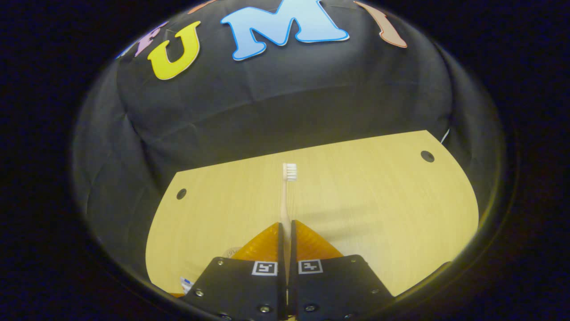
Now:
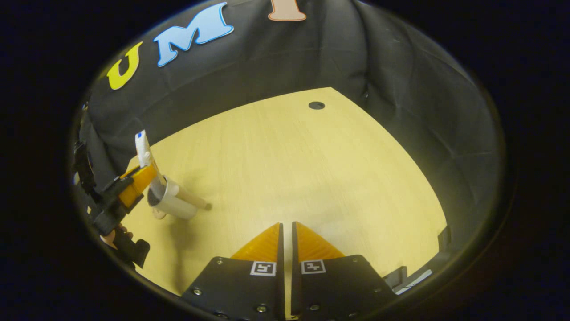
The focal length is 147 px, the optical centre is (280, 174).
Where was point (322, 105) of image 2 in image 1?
[432, 157]
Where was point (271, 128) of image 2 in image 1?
[400, 183]
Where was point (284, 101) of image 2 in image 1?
[396, 145]
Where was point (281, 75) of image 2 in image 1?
[390, 110]
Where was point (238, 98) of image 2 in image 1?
[343, 130]
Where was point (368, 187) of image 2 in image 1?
out of view
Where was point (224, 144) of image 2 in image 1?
[350, 198]
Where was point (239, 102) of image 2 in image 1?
[343, 134]
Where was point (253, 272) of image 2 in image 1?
on the gripper
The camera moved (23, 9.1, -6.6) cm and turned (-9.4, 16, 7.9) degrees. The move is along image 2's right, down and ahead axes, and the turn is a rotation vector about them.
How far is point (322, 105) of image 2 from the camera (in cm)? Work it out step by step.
Same point in image 1: (432, 157)
Lens distortion: too large to triangulate
Depth by eye ≈ 44.0 cm
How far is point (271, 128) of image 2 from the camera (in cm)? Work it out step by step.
Same point in image 1: (400, 183)
Lens distortion: too large to triangulate
Depth by eye ≈ 40.3 cm
